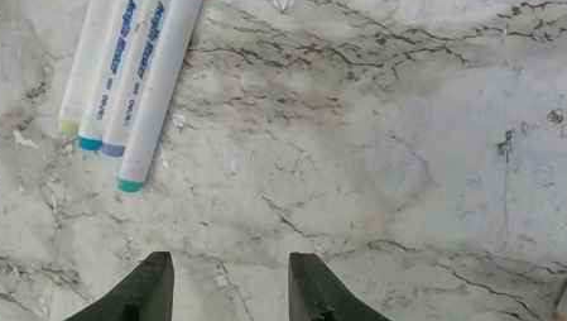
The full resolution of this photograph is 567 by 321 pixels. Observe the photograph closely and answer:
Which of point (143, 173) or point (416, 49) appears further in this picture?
point (143, 173)

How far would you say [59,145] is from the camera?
271 millimetres

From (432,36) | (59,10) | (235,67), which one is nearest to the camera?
(432,36)

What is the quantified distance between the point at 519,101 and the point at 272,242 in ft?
0.36

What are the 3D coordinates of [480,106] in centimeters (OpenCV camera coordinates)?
(6.8, -1.8, 19.4)

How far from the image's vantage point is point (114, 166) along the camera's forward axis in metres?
0.26

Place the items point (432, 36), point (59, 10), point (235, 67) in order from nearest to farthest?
point (432, 36) < point (235, 67) < point (59, 10)

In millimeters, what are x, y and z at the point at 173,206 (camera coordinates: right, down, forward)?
(-51, 21, 250)

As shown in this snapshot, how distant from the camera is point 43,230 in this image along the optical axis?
28.5 centimetres

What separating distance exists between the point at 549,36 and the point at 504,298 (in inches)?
3.62

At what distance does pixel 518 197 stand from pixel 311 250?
81 millimetres

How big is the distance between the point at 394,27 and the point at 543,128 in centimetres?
6.1

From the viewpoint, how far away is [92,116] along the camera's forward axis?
245mm

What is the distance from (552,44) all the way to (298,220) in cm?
11.1

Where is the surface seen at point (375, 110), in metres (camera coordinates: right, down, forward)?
(0.034, -0.018, 0.208)

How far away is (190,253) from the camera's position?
25.0 cm

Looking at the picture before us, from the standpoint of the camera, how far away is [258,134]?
22.8cm

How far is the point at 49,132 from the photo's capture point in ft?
0.89

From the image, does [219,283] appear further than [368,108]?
Yes

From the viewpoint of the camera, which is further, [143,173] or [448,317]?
[143,173]

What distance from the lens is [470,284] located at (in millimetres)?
203

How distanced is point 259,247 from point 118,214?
76 mm

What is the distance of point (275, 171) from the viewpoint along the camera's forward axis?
0.23 meters
